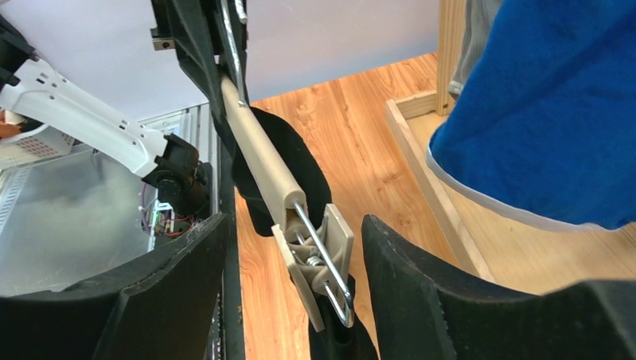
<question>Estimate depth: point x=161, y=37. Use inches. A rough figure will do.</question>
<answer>Roughly 11 in</answer>
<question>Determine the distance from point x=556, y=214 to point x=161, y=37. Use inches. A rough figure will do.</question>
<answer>Roughly 12 in</answer>
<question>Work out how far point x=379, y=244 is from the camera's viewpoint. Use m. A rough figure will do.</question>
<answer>Roughly 0.11 m</answer>
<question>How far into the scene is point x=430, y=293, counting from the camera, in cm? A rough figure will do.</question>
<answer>Roughly 7 cm</answer>
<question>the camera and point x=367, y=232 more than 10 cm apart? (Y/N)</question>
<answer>Y</answer>
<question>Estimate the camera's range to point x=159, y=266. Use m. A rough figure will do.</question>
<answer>Roughly 0.09 m</answer>
